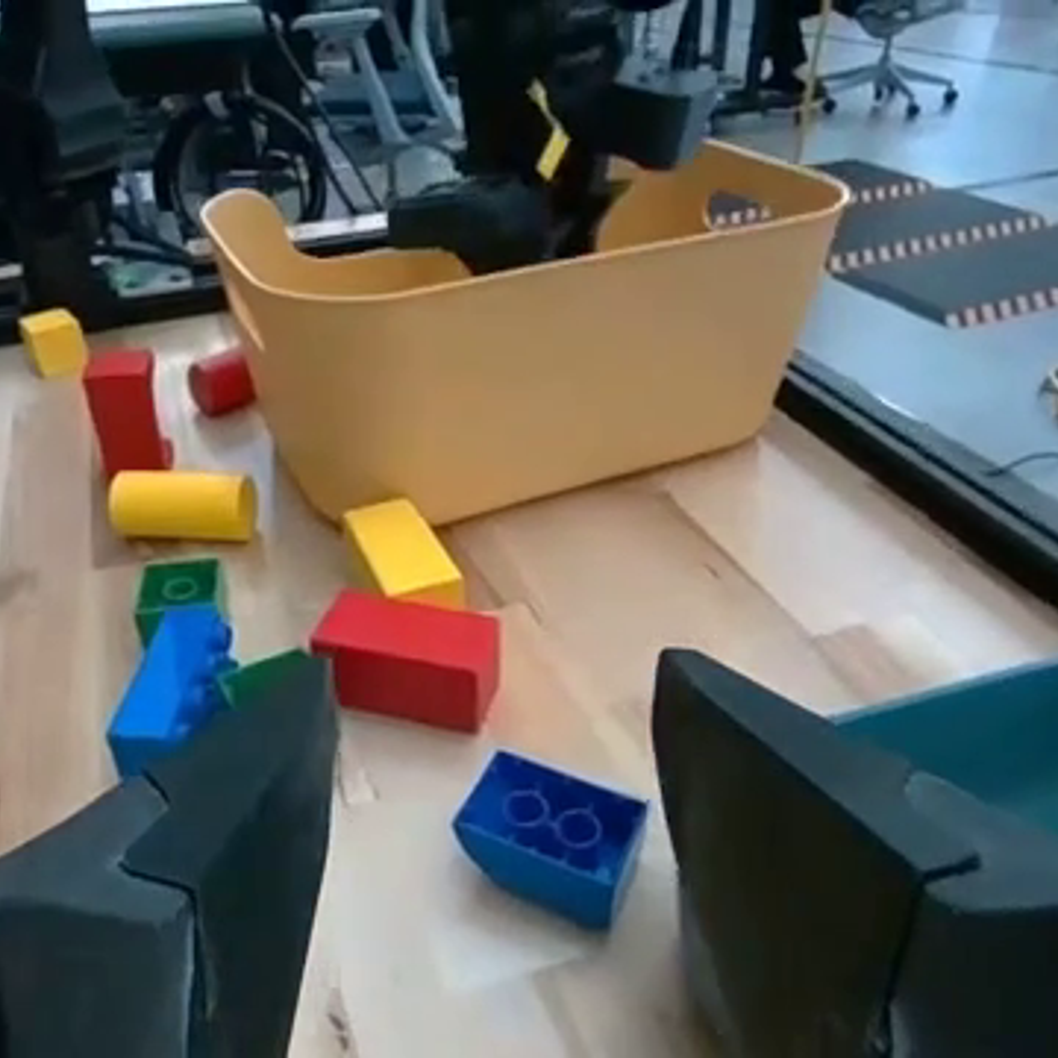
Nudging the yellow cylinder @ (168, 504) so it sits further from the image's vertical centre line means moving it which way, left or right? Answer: Left
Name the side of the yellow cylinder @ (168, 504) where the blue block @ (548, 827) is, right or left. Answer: Right
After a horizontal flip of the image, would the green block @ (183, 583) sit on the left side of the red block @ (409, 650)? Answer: No
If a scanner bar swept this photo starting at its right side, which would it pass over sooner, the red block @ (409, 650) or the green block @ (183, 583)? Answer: The red block
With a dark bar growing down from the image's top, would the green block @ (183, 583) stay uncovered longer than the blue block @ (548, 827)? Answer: No
